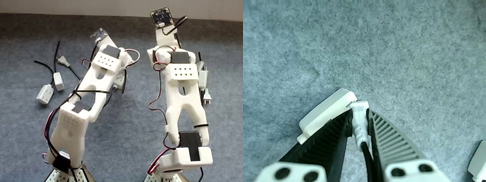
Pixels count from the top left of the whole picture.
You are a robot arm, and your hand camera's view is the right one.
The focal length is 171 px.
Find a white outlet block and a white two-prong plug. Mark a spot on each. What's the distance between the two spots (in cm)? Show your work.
White outlet block: at (324, 114), depth ≈ 13.3 cm
White two-prong plug: at (360, 125), depth ≈ 12.1 cm
Gap across the image ≈ 2.9 cm
Depth gap = 13.3 - 12.1 = 1.2 cm
Distance = √(gap across the image² + depth gap²) = √(2.9² + 1.2²) = 3.1 cm
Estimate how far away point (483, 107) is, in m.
0.20
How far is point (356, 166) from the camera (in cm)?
16.9
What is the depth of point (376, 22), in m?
0.14
